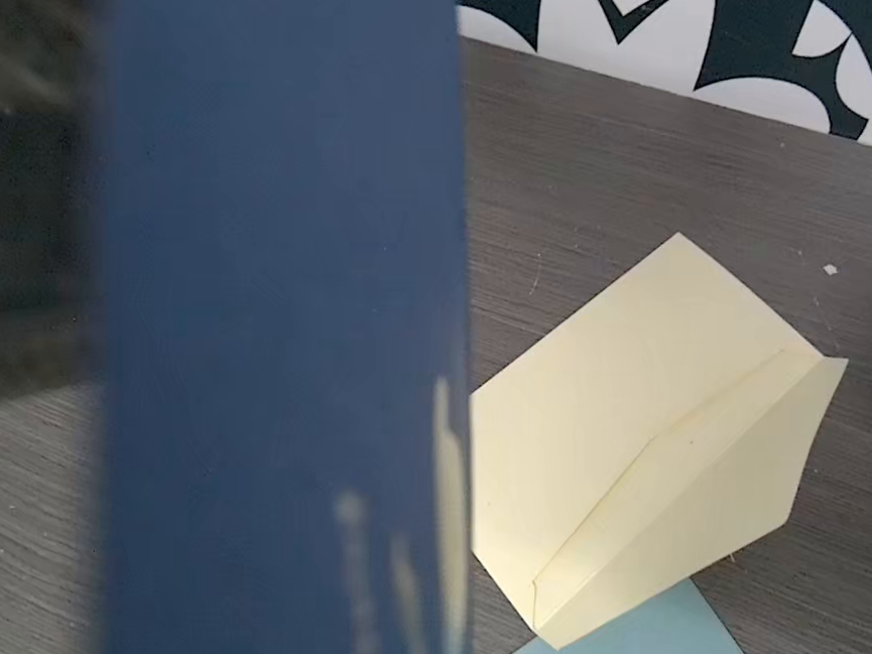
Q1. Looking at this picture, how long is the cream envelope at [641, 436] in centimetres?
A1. 21.7 centimeters

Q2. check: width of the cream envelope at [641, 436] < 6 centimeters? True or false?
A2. false

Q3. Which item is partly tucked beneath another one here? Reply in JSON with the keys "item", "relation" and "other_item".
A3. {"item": "light blue paper-like item", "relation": "under", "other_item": "cream envelope"}

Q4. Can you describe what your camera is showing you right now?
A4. A large, blurry dark blue shape fills much of the left side of my view, close to the camera. To the right of it, an open cream envelope lies over something light blue. A black-and-white patterned item is partly visible at the top right.

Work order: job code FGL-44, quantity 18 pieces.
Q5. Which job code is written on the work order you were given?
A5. The job code on the work order is FGL-44.

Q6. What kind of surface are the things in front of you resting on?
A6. They are resting on a dark grey-brown surface with a wood-like grain.

